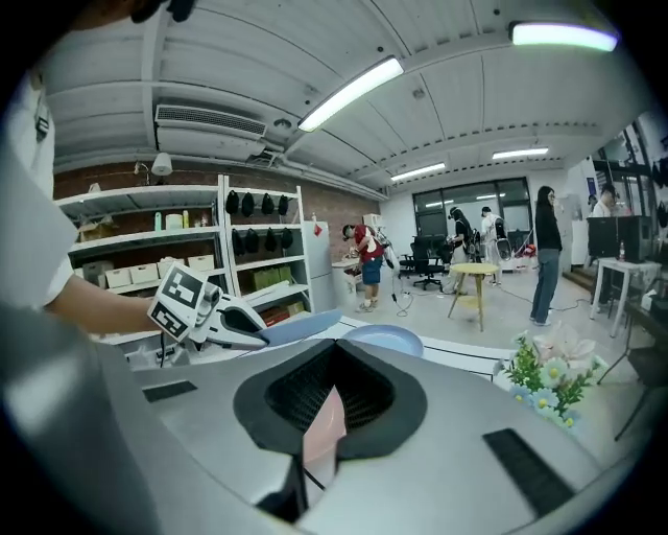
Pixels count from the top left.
Point 286,304 to point 395,149, how far?
[A] 1.70 m
[B] 3.57 m

B

Which is the closer of the two, point 267,335 or point 230,243?
[A] point 267,335
[B] point 230,243

A

Say the depth of point 380,182.
[A] 2.05 m
[B] 4.50 m

B

depth check: point 432,232 vs point 395,149, which is farther
[A] point 432,232
[B] point 395,149

A

What's the z-distance of point 286,304 from the camera?
[A] 2.30 m
[B] 1.60 m
[C] 3.31 m
[D] 1.12 m

A

Give the depth of point 323,156 relative to the camera.
[A] 1.36 m
[B] 6.03 m
[C] 2.86 m

C

